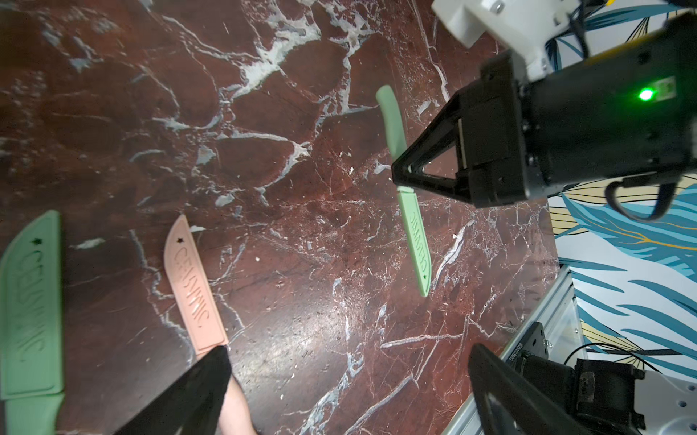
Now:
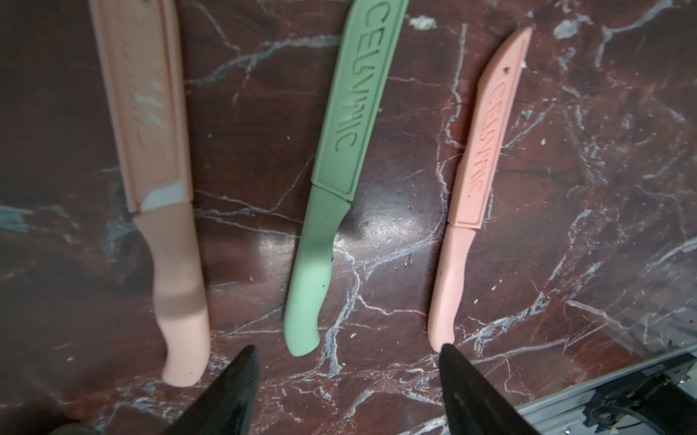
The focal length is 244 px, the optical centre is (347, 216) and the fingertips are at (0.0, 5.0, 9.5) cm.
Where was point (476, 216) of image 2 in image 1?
[219, 336]
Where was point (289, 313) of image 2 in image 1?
out of view
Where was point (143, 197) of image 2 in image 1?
out of view
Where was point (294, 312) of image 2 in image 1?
out of view
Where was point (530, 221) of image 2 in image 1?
[288, 310]
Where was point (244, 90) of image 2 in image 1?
out of view
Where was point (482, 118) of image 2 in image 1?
[176, 274]
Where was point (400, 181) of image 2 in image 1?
[125, 346]
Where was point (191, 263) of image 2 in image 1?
out of view
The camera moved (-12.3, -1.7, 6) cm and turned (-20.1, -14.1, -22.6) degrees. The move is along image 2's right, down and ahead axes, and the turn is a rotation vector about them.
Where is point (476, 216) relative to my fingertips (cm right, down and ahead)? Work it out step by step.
Same point in image 1: (219, 336)
Lens distortion: small
Without the rotation = (219, 336) rotated by (20.1, 14.1, 22.6) degrees = (278, 200)
Parallax in x = 278 − 476 = -198 px
Pixels from centre = 278 − 347 = -69 px
Depth = (focal length × move right − pixels from centre × move ahead) ÷ parallax = (244 × (-12.3) − (-69) × 6) ÷ (-198) = (-3001.2 − (-414)) ÷ (-198) = -2587.2 ÷ (-198) = 13.1 cm
Right of the camera = (x − centre x) × depth ÷ focal length = (476 − 347) × 13.1 ÷ 244 = 6.9 cm
Down from the camera = (y − centre y) × depth ÷ focal length = (216 − 216) × 13.1 ÷ 244 = 0.0 cm
Offset = (right, down, depth) − fingertips = (6.9, 0.0, 13.1) − (0.0, 5.0, 9.5) = (6.9, -5.0, 3.6) cm
Between the fingers? no
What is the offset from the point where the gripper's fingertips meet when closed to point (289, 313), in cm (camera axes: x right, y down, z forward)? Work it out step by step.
Same point in image 1: out of view, so can't triangulate
Depth by eye ≈ 12.0 cm
Right of the camera ≈ -2.8 cm
Down from the camera ≈ 4.5 cm
Offset = (right, down, depth) − fingertips = (-2.8, 4.5, 12.0) − (0.0, 5.0, 9.5) = (-2.8, -0.5, 2.5) cm
Between the fingers? no
